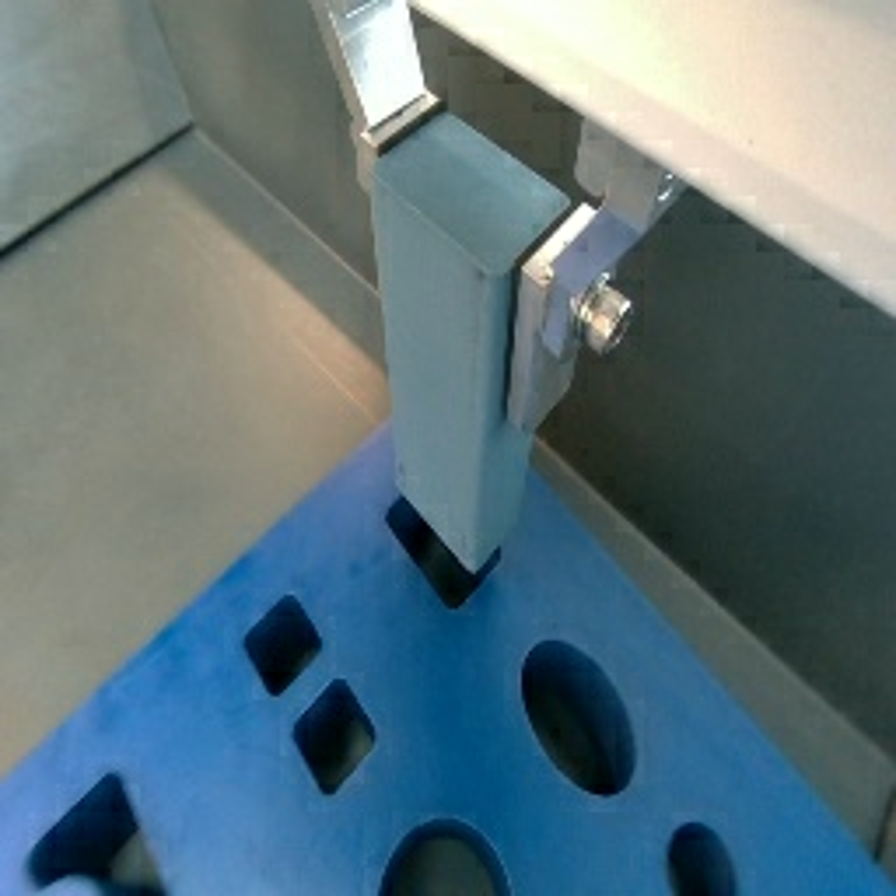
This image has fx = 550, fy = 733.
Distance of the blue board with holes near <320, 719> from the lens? 0.206 metres
